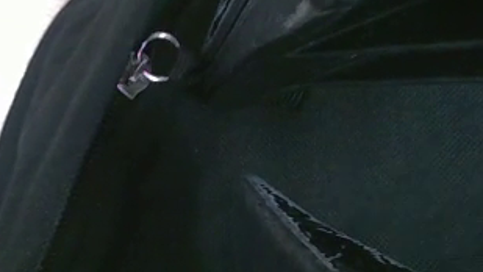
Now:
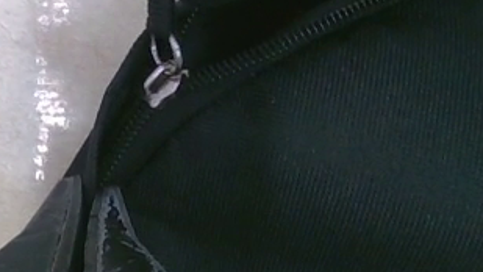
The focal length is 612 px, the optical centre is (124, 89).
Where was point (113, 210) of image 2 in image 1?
on the gripper
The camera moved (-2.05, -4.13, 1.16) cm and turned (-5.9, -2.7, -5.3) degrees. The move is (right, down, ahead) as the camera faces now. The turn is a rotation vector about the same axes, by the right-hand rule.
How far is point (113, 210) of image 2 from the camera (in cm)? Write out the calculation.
Match in image 1: it moves with the camera, so can't triangulate
Depth by eye ≈ 11.7 cm
